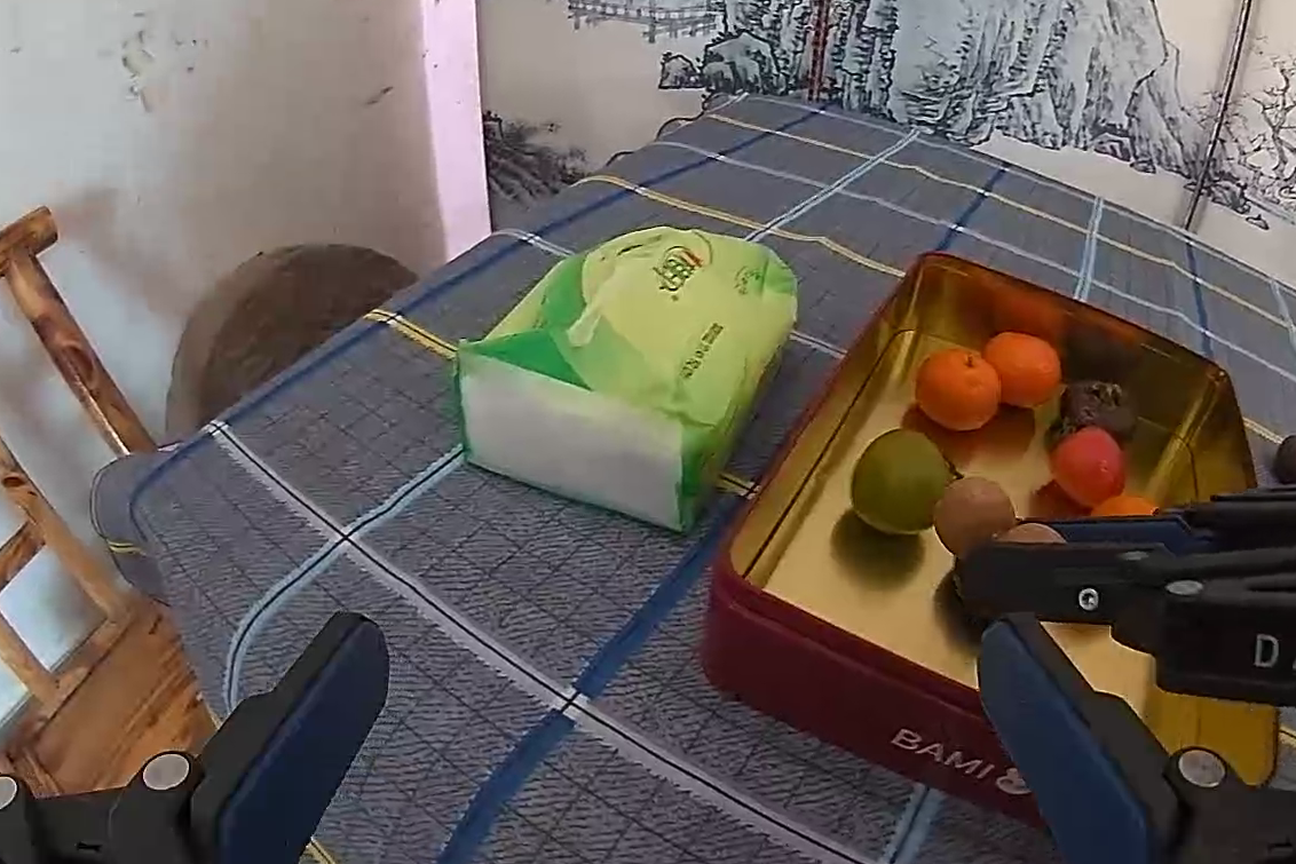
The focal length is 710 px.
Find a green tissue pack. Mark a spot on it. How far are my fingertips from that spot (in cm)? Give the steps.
Where the fingertips would meet: pixel (682, 598), depth ~ 13.1 cm
Green tissue pack: pixel (615, 388), depth ~ 22.7 cm
Forward = object depth - fingertip depth = 22.7 - 13.1 = 9.6 cm
Right of the fingertips ~ -2.2 cm
Down from the fingertips ~ -4.3 cm
Straight-line distance = sqrt(forward**2 + right**2 + down**2) = sqrt(9.6**2 + (-2.2)**2 + (-4.3)**2) = 10.7 cm
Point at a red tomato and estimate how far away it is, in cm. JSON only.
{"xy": [1085, 466], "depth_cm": 25.5}
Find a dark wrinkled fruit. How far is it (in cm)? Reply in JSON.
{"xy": [1091, 404], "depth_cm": 28.7}
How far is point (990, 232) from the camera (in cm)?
49.1
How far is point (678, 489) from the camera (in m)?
0.235
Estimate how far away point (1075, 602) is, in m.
0.136
